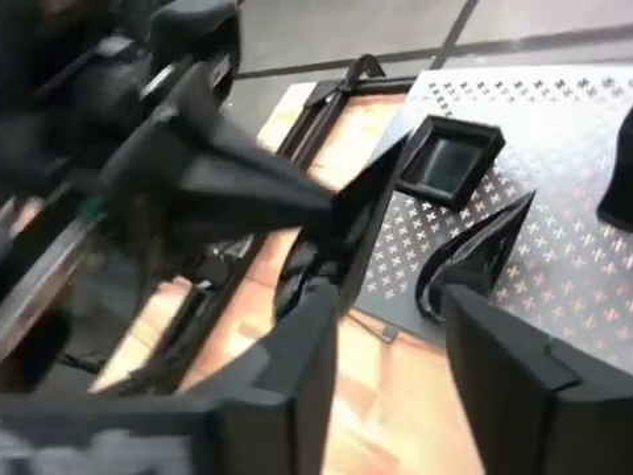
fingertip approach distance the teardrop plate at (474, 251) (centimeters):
14.8
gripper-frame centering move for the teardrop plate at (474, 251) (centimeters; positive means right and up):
[+6.0, -4.8]
